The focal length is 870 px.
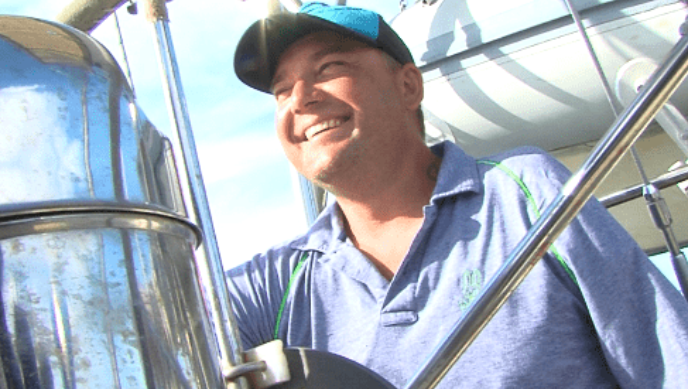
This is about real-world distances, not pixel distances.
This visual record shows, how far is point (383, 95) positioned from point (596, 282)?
0.53m

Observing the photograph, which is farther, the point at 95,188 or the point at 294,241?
the point at 294,241

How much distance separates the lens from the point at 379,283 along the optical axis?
1.25 metres

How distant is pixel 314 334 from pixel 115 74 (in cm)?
84

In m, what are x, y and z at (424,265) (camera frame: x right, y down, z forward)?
(0.11, 0.10, 1.21)

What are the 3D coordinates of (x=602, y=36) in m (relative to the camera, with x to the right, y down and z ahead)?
(0.80, -0.49, 2.70)

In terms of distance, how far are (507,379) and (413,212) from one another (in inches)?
14.9

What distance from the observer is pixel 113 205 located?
427 mm

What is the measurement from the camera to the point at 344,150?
1.39m

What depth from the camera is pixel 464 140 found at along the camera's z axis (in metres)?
3.01

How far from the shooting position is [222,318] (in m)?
0.66

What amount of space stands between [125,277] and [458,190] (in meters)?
0.87

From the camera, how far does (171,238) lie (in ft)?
1.53

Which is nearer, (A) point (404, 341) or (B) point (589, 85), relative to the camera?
(A) point (404, 341)

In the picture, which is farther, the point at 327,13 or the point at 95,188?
the point at 327,13

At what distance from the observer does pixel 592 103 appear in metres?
2.78

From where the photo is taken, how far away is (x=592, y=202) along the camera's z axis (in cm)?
114

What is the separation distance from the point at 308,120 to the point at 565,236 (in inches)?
19.7

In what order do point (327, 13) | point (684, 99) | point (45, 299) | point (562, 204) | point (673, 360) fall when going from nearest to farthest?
point (45, 299)
point (562, 204)
point (673, 360)
point (327, 13)
point (684, 99)

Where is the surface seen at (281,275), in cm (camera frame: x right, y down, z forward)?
(-10, 13, 137)

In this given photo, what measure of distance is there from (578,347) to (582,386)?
0.17 ft

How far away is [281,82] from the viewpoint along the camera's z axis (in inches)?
59.3

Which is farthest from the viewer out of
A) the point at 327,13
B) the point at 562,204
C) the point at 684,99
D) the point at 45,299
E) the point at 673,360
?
the point at 684,99
